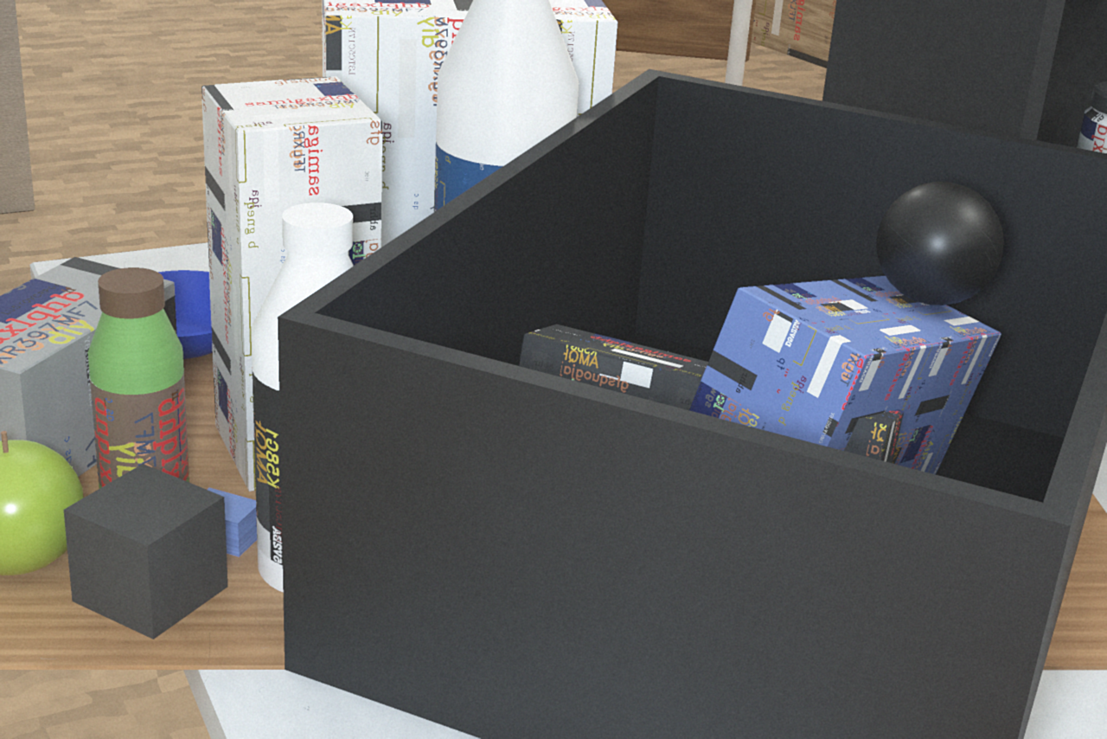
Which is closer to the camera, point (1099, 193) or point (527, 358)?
point (527, 358)

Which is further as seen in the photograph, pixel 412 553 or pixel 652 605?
pixel 412 553

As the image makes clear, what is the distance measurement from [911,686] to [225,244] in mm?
405

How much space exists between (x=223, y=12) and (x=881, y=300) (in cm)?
433.3

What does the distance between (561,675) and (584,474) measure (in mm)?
93

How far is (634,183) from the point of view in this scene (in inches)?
36.84

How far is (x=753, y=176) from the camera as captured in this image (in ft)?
3.056

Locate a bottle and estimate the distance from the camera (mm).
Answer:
(137, 379), 749 mm

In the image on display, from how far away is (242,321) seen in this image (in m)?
0.774

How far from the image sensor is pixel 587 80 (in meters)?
0.910

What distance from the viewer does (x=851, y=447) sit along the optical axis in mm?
706

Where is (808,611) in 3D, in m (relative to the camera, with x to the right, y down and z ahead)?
(0.091, 0.086, 0.567)

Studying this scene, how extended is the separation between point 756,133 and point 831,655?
424 mm

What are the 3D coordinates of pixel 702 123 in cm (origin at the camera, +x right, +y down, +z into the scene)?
(8.7, -14.4, 93.1)

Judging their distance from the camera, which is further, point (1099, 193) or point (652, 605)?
point (1099, 193)

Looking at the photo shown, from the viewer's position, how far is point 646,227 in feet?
3.195

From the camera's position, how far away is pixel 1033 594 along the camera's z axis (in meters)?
0.527

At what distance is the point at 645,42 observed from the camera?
253.8cm
